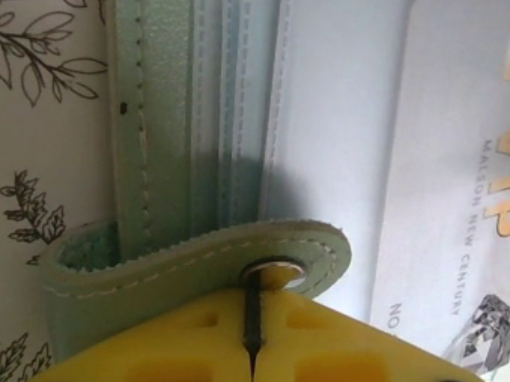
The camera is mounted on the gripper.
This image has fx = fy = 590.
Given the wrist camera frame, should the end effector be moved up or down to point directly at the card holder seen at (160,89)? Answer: up
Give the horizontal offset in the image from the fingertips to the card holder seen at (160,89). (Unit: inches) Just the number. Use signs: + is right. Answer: -0.5
